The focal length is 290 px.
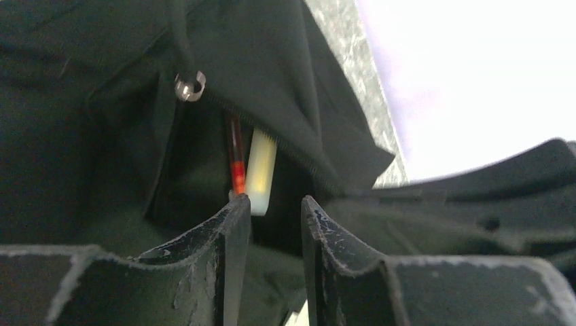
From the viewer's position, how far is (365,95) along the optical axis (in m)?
0.512

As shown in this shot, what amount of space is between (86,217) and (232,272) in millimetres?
113

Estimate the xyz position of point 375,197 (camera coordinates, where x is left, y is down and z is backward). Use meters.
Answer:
(-0.046, 0.017, -0.153)

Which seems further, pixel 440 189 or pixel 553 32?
pixel 553 32

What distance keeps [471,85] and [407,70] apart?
11.6 cm

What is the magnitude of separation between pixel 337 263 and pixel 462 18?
55.9 cm

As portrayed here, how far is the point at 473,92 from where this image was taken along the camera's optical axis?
1.671 ft

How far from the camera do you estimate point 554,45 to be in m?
0.420

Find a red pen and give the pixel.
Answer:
(235, 159)

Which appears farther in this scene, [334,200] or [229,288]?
[334,200]

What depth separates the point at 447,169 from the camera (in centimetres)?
59.8

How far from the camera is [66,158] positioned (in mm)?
158

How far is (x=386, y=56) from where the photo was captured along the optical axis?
1.899ft

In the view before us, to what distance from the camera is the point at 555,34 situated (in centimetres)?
41.5

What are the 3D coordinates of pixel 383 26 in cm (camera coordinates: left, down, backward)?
(-18.5, -26.5, -55.9)

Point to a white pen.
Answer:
[261,170]

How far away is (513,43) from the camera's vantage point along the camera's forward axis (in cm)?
44.8

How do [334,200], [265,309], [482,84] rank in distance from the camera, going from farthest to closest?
1. [482,84]
2. [265,309]
3. [334,200]

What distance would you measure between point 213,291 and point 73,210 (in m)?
0.128
